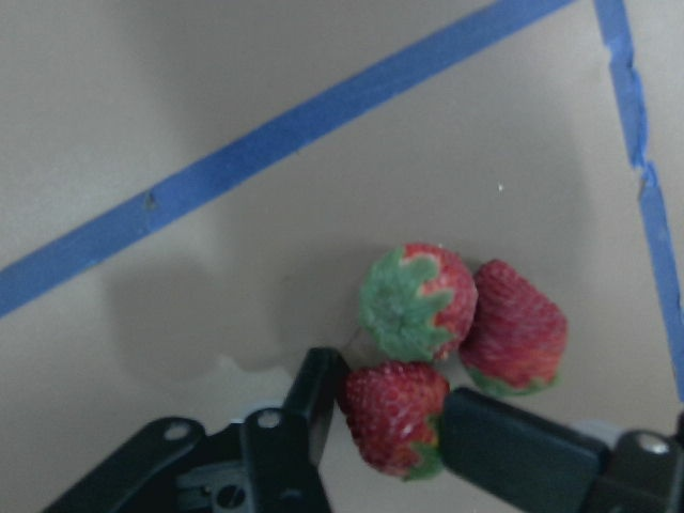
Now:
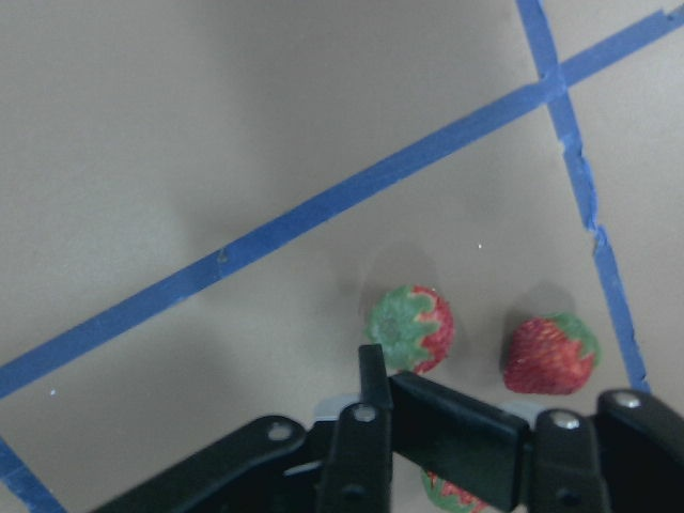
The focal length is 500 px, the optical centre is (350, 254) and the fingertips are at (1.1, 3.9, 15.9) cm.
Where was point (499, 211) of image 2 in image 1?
[526, 139]
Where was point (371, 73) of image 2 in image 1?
out of view
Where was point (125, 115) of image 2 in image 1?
out of view
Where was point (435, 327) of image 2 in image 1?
[448, 298]
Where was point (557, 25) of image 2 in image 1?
out of view
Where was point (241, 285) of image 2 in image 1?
[178, 242]
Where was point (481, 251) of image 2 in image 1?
[500, 194]
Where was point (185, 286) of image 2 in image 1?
[98, 245]
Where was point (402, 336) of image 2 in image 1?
[407, 320]
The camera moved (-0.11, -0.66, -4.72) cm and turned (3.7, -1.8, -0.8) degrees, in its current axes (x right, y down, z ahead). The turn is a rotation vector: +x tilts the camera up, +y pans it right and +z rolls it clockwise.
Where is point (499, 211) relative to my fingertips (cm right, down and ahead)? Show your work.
In image 1: (526, 139)
Lens distortion: small
Without the rotation = (526, 139) rotated by (-3.7, 1.8, 0.8) degrees = (543, 174)
Shift in x = 543 - 499 = 44 px
Pixels from centre = 543 - 350 = 193 px
Depth = (focal length * move right - pixels from centre * move ahead) / shift = (500 * (-0.11) - 193 * (-4.72)) / 44 = (-55 - (-910.96)) / 44 = 855.96 / 44 = 19.5 cm
Right of the camera = (x - centre x) * depth / focal length = (499 - 350) * 19.5 / 500 = 5.8 cm
Down from the camera = (y - centre y) * depth / focal length = (211 - 254) * 19.5 / 500 = -1.7 cm
From the fingertips = (right, down, depth) - fingertips = (5.8, -1.7, 19.5) - (1.1, 3.9, 15.9) = (4.7, -5.6, 3.6) cm
Between the fingers? no
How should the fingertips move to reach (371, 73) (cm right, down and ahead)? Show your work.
In image 1: out of view, so can't triangulate
Depth: about 17.1 cm
Right of the camera = (x - centre x) * depth / focal length = (371 - 350) * 17.1 / 500 = 0.7 cm
Down from the camera = (y - centre y) * depth / focal length = (73 - 254) * 17.1 / 500 = -6.2 cm
From the fingertips = (right, down, depth) - fingertips = (0.7, -6.2, 17.1) - (1.1, 3.9, 15.9) = (-0.4, -10.1, 1.2) cm
Between the fingers? no
